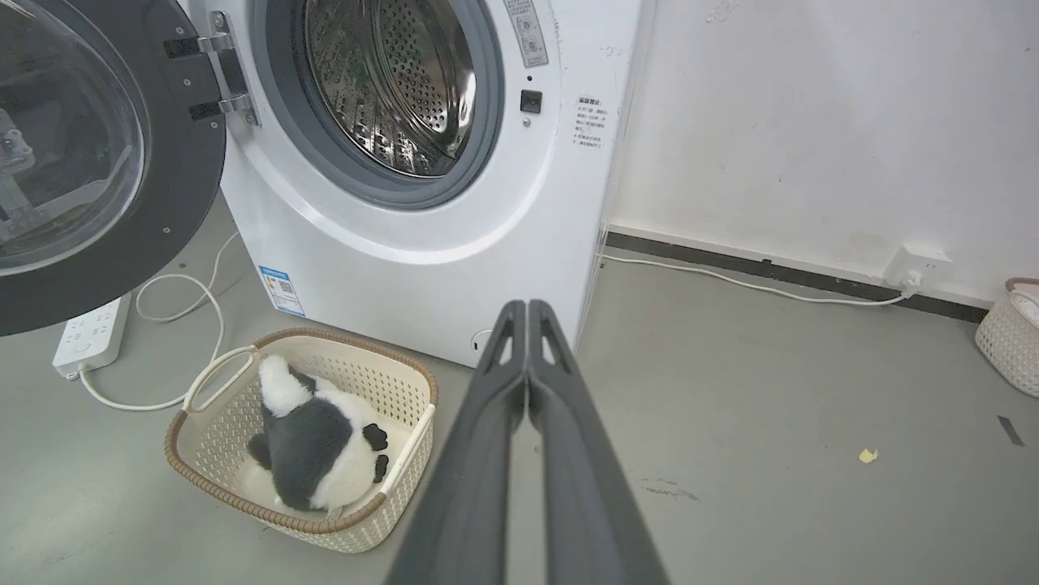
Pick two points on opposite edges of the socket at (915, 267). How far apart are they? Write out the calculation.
Real size ≈ 11.3 cm
Opposite edges: (889, 261), (944, 275)
Apparent size = √((944 - 889)² + (275 - 261)²) = 57 px
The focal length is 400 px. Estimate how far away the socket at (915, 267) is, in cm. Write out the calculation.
Distance from the camera = focal length · real size / apparent size = 400 · 11.3 / 57 = 79.3 cm
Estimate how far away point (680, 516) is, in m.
0.559
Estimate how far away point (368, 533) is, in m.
0.450
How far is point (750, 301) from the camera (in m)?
0.934
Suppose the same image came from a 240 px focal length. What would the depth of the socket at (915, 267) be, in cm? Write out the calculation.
Distance from the camera = focal length · real size / apparent size = 240 · 11.3 / 57 = 47.6 cm
